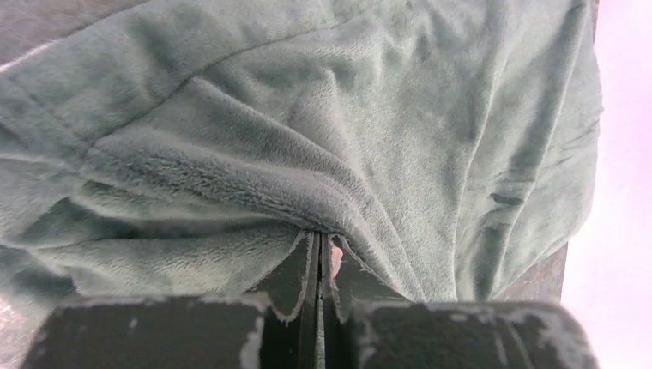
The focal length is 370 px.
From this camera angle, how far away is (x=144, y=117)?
0.195 m

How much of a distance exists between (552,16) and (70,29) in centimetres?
41.1

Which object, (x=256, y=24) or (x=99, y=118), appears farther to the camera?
(x=256, y=24)

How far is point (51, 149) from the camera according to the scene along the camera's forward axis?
0.175m

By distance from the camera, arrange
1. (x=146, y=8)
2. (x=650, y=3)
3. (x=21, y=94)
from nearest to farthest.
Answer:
(x=21, y=94)
(x=146, y=8)
(x=650, y=3)

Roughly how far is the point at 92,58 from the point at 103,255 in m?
0.098

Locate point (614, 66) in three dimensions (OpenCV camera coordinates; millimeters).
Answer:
(505, -207, 642)

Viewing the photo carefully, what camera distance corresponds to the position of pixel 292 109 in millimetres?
221

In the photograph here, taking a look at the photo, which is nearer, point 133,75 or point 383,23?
point 133,75

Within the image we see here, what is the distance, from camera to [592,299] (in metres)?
0.668

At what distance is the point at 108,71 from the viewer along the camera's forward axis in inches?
7.27

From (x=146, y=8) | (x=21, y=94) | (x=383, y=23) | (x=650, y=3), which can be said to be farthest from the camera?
(x=650, y=3)

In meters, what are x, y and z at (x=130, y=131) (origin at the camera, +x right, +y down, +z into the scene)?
(-0.099, -0.027, 0.187)

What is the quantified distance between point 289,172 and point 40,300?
16.1 centimetres

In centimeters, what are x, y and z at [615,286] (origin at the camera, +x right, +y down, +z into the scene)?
(50.4, 17.7, 64.0)

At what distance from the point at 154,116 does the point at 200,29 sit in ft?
0.180

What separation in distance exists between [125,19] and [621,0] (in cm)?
79.6

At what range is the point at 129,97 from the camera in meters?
0.190

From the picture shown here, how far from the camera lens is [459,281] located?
0.337 m

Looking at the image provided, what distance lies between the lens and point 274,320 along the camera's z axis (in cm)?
4.1

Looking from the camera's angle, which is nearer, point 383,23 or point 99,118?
point 99,118

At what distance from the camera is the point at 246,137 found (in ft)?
0.627

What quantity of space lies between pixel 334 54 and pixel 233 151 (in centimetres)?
9.3
